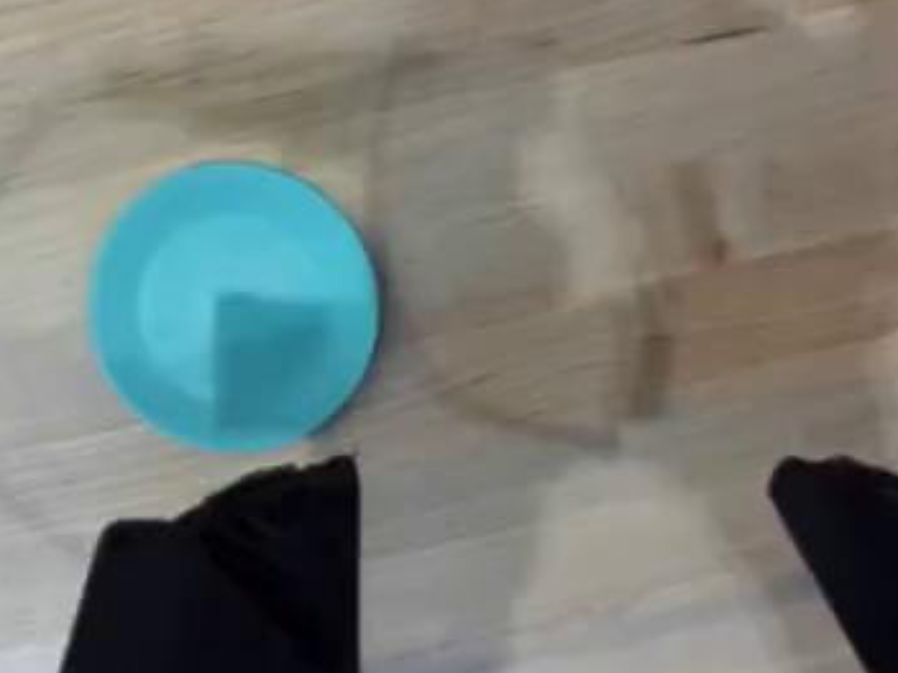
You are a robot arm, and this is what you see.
Judging by the image, how wide do you think the teal plate is?
Answer: roughly 113 millimeters
how far away is the teal plate from the camera in this shot
Answer: roughly 373 millimeters
